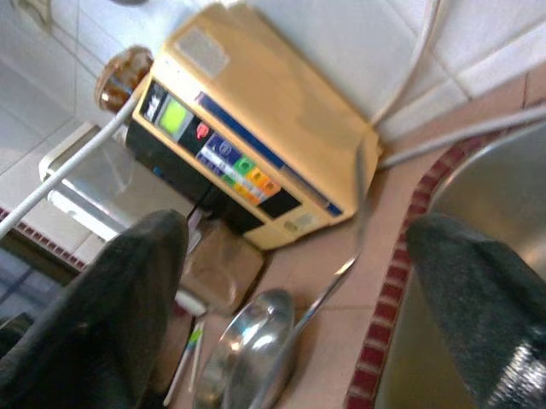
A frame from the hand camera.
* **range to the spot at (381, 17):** 15 inches
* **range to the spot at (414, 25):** 14 inches
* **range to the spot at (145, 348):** 3 inches
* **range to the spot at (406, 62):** 16 inches
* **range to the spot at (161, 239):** 3 inches
